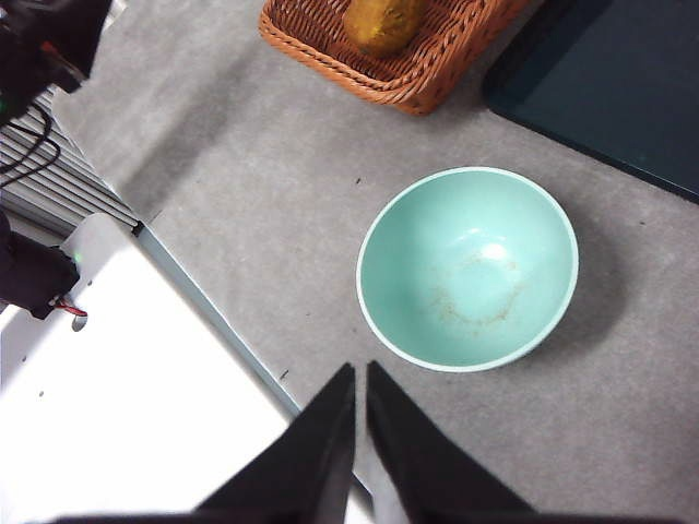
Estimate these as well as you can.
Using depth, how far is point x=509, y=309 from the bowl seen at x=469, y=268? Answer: 38 mm
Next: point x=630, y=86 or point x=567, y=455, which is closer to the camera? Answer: Point x=567, y=455
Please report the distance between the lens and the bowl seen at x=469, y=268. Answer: 321 mm
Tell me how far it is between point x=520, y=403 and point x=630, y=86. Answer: 216 mm
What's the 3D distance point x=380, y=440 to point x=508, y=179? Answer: 224 mm
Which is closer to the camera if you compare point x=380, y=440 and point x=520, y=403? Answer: Point x=380, y=440
